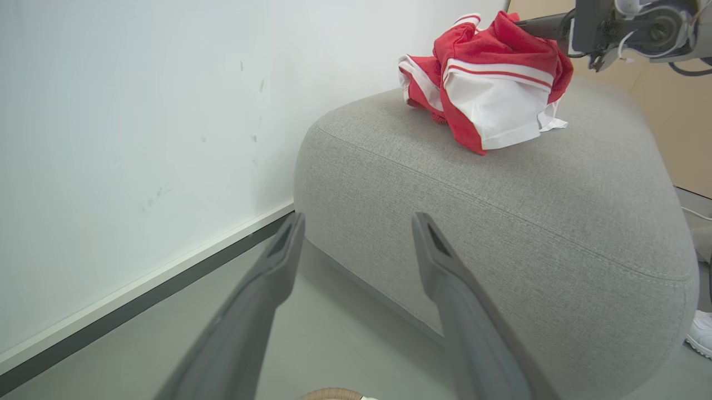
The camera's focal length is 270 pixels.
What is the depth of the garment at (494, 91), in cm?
32.4
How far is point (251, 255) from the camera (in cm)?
59.8
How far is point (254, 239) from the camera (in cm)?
61.3
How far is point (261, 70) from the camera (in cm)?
46.6
